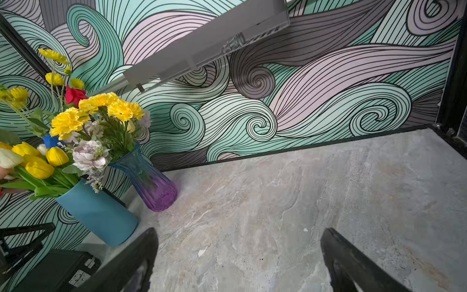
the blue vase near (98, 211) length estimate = 215 mm
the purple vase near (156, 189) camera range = 556 mm
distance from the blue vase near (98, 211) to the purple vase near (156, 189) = 158 mm
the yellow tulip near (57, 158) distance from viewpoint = 394 mm
